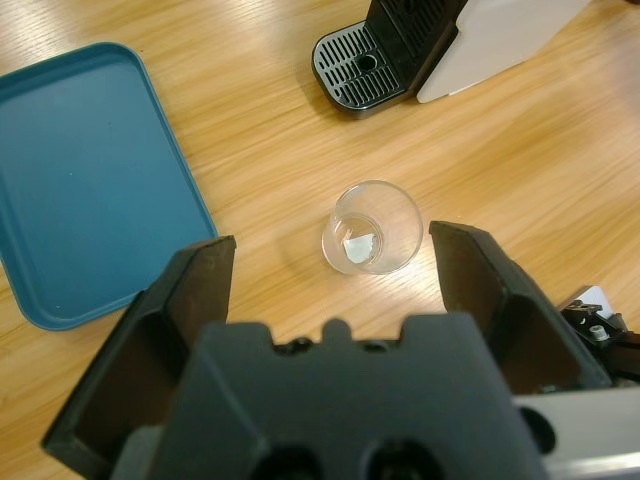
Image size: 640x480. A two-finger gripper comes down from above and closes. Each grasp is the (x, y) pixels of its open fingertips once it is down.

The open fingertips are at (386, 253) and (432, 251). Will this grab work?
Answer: Yes

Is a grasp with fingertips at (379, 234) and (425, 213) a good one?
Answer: Yes

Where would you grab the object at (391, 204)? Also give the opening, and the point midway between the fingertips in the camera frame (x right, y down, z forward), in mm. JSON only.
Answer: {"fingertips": [[357, 178], [410, 266]], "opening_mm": 90, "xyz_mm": [50, -32, 259]}

